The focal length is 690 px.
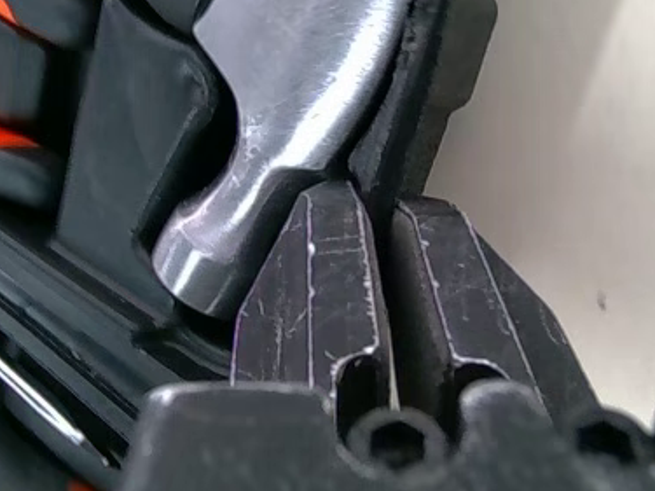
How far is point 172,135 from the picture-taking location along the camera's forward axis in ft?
0.376

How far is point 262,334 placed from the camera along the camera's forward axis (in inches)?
2.81

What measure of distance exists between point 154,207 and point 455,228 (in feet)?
0.189

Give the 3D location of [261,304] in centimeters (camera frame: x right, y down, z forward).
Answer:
(-0.7, 0.6, 7.6)

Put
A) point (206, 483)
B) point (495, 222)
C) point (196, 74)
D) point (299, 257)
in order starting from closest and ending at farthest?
point (206, 483) < point (299, 257) < point (196, 74) < point (495, 222)

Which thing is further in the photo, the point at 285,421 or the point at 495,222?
the point at 495,222

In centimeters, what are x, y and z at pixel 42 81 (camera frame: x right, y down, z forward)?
(-5.6, -3.3, 13.4)

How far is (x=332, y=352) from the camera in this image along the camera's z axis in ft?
0.214

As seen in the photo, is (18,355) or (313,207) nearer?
(313,207)

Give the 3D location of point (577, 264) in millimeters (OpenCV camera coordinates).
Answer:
(46, 3, 128)

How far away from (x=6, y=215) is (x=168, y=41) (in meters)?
0.059

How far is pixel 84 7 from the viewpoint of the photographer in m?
0.123

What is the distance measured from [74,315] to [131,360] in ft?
0.056

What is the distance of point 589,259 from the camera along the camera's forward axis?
5.01 inches

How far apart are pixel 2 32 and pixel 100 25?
2.5cm

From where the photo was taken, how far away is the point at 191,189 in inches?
4.71

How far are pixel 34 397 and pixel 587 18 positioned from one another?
13.4cm

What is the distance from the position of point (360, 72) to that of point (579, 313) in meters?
0.064

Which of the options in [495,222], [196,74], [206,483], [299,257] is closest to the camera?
[206,483]

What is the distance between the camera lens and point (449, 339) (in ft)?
0.220

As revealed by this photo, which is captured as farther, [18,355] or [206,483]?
[18,355]

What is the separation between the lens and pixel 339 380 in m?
0.063

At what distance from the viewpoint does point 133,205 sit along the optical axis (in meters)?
0.123
